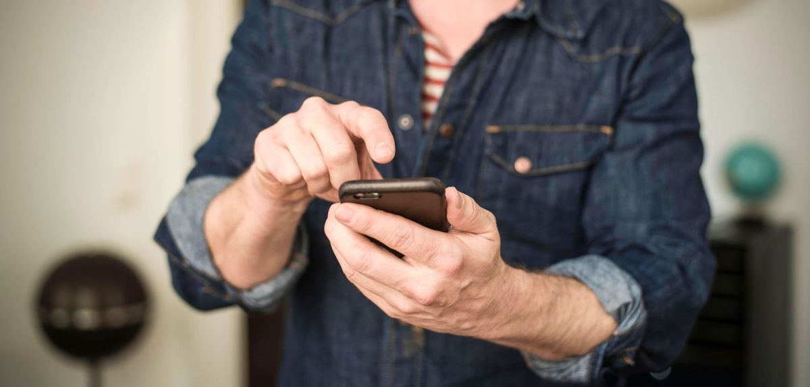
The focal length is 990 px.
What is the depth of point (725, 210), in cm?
210.1
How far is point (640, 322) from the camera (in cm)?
92.3
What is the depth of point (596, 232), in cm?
102.8
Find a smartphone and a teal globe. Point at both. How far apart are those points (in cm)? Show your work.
Smartphone: at (401, 198), depth ≈ 70.2 cm
Teal globe: at (752, 172), depth ≈ 195.7 cm
Offset in the image plane ≈ 68.9 cm
Depth offset = 195.7 - 70.2 = 125.5 cm
Total distance = √(offset in the image plane² + depth offset²) = √(68.9² + 125.5²) = 143.2 cm
